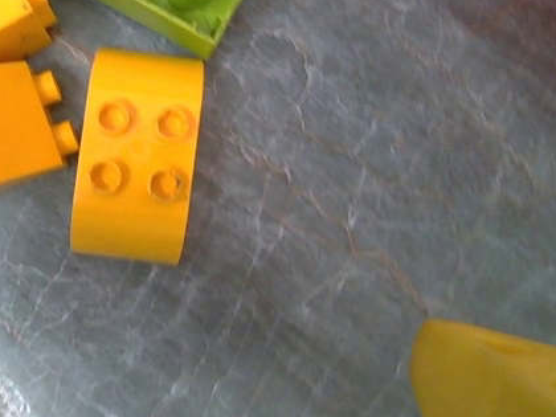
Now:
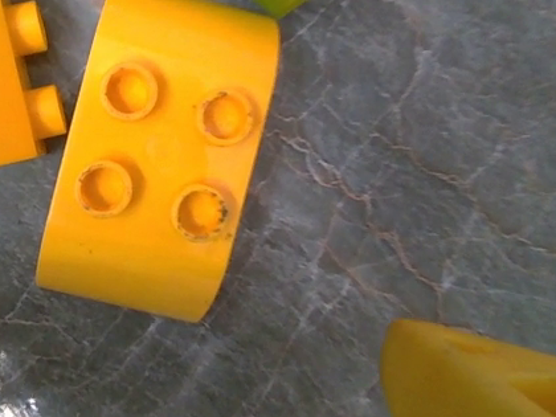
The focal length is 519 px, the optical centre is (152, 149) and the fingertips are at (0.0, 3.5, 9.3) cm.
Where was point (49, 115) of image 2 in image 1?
[67, 139]
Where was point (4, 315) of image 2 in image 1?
[53, 276]
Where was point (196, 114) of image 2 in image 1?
[154, 125]
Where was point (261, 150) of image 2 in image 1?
[203, 144]
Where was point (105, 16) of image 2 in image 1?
[93, 74]
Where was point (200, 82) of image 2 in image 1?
[155, 105]
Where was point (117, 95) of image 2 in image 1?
[106, 121]
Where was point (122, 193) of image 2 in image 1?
[116, 179]
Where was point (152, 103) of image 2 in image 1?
[127, 122]
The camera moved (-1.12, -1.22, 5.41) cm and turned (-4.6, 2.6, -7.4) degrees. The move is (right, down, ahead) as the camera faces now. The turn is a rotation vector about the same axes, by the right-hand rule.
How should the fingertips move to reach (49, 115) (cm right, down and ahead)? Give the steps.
In image 1: (67, 139)
Lens distortion: small
With the camera's turn undone = (67, 139) rotated by (4.6, -2.6, 7.4) degrees = (47, 84)
Parallax in y = 84 - 115 = -31 px
Pixels from centre = 84 - 149 = -65 px
Depth = (focal length * move down - pixels from centre * move ahead) / parallax = (519 * (-1.22) - (-65) * 5.41) / (-31) = (-633.18 - (-351.65)) / (-31) = -281.53 / (-31) = 9.1 cm
Right of the camera = (x - centre x) * depth / focal length = (49 - 152) * 9.1 / 519 = -1.8 cm
Down from the camera = (y - centre y) * depth / focal length = (115 - 149) * 9.1 / 519 = -0.6 cm
From the fingertips = (right, down, depth) - fingertips = (-1.8, -0.6, 9.1) - (0.0, 3.5, 9.3) = (-1.8, -4.1, -0.2) cm
Between the fingers? no
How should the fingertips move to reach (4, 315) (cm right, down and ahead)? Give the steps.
In image 1: (53, 276)
Lens distortion: small
With the camera's turn undone = (53, 276) rotated by (4.6, -2.6, 7.4) degrees = (17, 219)
Parallax in y = 219 - 315 = -96 px
Pixels from centre = 219 - 149 = 70 px
Depth = (focal length * move down - pixels from centre * move ahead) / parallax = (519 * (-1.22) - 70 * 5.41) / (-96) = (-633.18 - 378.7) / (-96) = -1011.88 / (-96) = 10.5 cm
Right of the camera = (x - centre x) * depth / focal length = (4 - 152) * 10.5 / 519 = -3.0 cm
Down from the camera = (y - centre y) * depth / focal length = (315 - 149) * 10.5 / 519 = 3.4 cm
From the fingertips = (right, down, depth) - fingertips = (-3.0, 3.4, 10.5) - (0.0, 3.5, 9.3) = (-3.0, -0.1, 1.2) cm
Between the fingers? maybe
